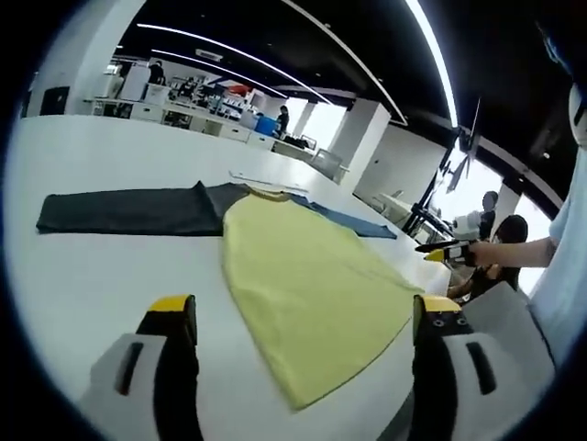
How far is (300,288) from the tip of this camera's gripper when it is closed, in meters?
0.12

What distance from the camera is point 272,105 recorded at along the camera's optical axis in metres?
5.49

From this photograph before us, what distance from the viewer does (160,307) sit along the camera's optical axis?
7.1cm

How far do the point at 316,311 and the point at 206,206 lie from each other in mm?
244

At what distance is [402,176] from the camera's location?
4.42m

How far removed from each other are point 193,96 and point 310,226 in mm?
5805

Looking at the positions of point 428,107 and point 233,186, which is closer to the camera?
point 233,186

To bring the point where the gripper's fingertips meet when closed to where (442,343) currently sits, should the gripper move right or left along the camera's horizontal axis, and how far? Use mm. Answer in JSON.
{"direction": "right", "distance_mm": 60}

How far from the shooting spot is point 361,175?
4625 mm

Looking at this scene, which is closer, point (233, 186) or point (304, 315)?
point (304, 315)

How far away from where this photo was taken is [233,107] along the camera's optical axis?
4.80 metres

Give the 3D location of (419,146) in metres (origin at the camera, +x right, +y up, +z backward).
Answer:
(3.003, 1.774, -4.101)

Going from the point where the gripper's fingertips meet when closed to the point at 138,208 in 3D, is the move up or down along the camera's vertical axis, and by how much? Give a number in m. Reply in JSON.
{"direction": "up", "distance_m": 0.061}

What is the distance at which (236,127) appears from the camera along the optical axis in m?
2.11

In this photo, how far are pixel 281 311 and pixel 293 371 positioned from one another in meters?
0.07

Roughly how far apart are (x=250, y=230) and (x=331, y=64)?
4.29 m

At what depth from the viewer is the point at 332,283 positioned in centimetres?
27.5

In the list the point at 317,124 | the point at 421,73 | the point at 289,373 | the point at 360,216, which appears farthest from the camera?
the point at 317,124

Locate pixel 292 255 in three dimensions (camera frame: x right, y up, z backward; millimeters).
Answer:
(-17, -62, -295)

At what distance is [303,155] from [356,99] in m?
2.65

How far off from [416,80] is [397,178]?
2641 mm

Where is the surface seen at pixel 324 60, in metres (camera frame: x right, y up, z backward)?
(0.436, 3.193, -3.020)

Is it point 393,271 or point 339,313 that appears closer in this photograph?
point 339,313

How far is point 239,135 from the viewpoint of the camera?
218.7 centimetres

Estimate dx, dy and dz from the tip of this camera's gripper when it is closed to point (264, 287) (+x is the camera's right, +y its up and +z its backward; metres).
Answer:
(-0.042, -0.033, -0.087)

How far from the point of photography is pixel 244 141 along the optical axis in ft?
7.43

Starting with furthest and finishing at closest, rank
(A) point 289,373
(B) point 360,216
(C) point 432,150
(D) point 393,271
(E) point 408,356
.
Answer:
(C) point 432,150 → (B) point 360,216 → (D) point 393,271 → (E) point 408,356 → (A) point 289,373
